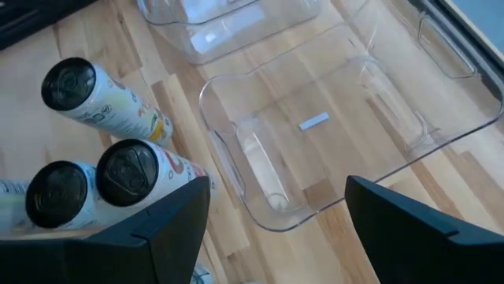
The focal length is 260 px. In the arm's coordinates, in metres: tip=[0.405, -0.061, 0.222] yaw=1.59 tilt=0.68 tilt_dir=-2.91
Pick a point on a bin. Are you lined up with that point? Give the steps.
Bin: at (316, 125)
Where the gripper would land, going straight down: (295, 208)
Gap right in the image ≈ 0.032 m
Gap up in the image ≈ 0.109 m
Image right, in the arm's axes = (cos(yaw), sin(yaw)) = (cos(1.59), sin(1.59)) = (-0.019, 1.000)
Image up, in the arm's axes = (-sin(yaw), cos(yaw)) = (-1.000, -0.019)
Move = gap right × image right + gap up × image up = 0.032 × (-0.019, 1.000) + 0.109 × (-1.000, -0.019) = (-0.110, 0.030) m
Goal = tip + move = (0.405, -0.061) + (-0.110, 0.030) = (0.295, -0.031) m
Distance to move = √((-0.110)² + 0.030²) = 0.114 m
Lined up (within 0.02 m)? 0.114 ≥ 0.02, so no
